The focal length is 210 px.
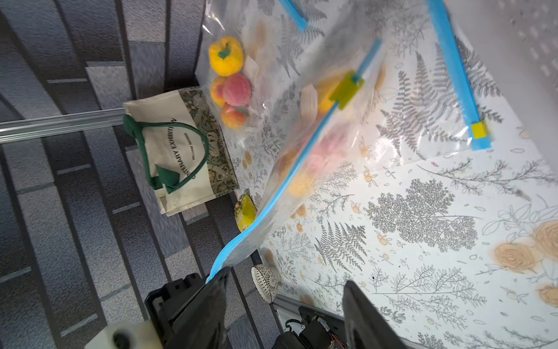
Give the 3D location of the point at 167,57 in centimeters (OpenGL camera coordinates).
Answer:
(-31.9, 31.1, -60.5)

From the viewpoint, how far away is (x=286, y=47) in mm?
372

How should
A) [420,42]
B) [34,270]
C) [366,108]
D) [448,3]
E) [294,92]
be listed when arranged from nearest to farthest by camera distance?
[448,3]
[420,42]
[366,108]
[294,92]
[34,270]

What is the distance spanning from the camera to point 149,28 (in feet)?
1.674

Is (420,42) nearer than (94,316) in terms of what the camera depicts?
Yes

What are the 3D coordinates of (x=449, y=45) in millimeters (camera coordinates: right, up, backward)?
(165, 116, -200)

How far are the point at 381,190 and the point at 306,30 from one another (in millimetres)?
255

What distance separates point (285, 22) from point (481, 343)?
1.650 feet

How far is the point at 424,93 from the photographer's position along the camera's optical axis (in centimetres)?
23.0

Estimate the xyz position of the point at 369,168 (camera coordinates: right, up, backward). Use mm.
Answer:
(133, 8, -308)

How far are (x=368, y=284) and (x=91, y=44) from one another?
755 millimetres

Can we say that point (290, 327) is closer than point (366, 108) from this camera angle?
No

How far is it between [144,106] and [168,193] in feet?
0.784

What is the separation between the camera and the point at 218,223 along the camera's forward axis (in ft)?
2.578

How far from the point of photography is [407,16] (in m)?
0.222

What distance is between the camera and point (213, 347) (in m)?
0.083

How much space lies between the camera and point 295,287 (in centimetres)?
59.8

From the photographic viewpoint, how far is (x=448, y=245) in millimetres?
252

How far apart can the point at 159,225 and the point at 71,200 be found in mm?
235

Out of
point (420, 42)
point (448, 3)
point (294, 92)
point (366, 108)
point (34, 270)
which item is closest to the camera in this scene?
point (448, 3)

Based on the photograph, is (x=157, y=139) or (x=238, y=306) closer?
(x=157, y=139)

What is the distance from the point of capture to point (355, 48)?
0.276 m

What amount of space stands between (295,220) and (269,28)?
1.236 ft
